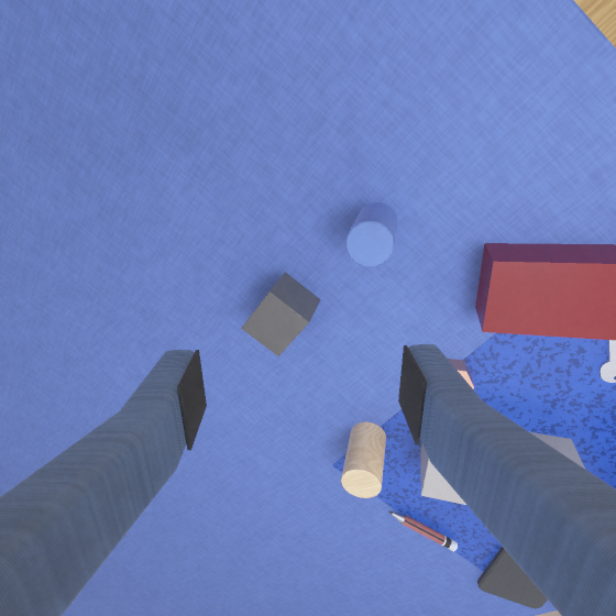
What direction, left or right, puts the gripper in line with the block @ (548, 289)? Should be right.
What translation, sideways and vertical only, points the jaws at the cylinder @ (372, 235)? Move 4.9 cm right and 0.5 cm up.
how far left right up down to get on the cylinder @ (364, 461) Needs 5.9 cm right and 21.3 cm down to point at the cylinder @ (364, 461).
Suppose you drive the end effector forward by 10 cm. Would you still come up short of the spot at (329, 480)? Yep.
